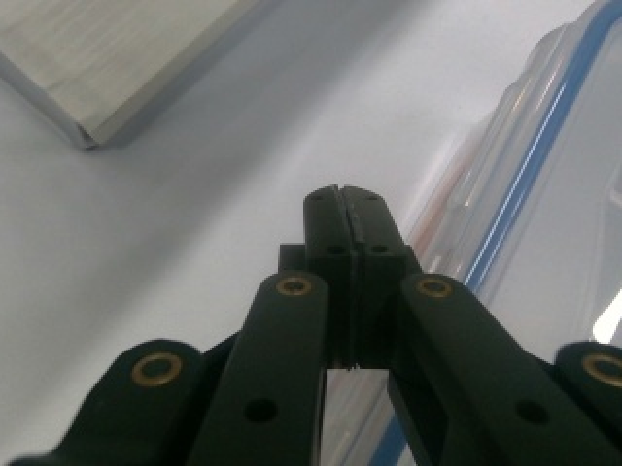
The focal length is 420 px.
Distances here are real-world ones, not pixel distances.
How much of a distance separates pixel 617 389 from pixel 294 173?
112 mm

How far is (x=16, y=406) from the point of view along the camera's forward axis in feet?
0.41

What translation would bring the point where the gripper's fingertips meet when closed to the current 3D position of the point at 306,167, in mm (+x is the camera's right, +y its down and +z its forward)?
(-6, -18, 42)

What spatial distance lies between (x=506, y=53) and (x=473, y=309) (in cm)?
14.2

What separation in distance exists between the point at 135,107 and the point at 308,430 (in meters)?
0.12

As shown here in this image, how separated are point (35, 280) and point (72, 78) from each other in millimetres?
64

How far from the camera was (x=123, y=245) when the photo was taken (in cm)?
13.6

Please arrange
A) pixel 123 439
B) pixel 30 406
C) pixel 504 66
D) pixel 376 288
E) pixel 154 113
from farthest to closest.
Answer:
pixel 504 66, pixel 154 113, pixel 30 406, pixel 376 288, pixel 123 439

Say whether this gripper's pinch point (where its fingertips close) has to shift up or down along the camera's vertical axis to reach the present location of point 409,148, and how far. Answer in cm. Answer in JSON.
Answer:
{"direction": "up", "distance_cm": 2.7}

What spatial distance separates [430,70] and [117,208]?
0.13 metres

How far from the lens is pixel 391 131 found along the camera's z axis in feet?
0.52

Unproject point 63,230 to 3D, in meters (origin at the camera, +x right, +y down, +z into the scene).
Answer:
(-0.079, -0.001, 0.134)

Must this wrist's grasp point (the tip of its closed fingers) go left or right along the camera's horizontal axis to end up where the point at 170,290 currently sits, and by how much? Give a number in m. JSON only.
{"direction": "left", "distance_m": 0.050}

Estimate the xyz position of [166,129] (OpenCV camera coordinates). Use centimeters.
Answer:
(-5.0, -3.6, 14.5)

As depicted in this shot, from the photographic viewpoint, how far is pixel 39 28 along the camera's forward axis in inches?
5.19

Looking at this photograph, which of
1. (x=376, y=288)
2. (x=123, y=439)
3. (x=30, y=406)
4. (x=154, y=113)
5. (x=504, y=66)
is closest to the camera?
(x=123, y=439)

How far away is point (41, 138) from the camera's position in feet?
0.46

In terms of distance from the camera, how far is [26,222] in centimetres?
13.3

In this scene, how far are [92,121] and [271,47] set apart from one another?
68 mm

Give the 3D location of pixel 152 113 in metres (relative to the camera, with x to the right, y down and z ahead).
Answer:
(-0.055, -0.041, 0.145)

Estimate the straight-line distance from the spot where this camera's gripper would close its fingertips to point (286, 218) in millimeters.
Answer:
40

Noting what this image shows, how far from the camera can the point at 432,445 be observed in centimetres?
6.5

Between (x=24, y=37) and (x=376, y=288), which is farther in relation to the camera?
(x=24, y=37)

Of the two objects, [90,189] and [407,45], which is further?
[407,45]

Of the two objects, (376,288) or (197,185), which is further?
(197,185)

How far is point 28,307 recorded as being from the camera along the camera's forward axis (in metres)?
0.13

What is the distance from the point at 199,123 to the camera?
0.482 feet
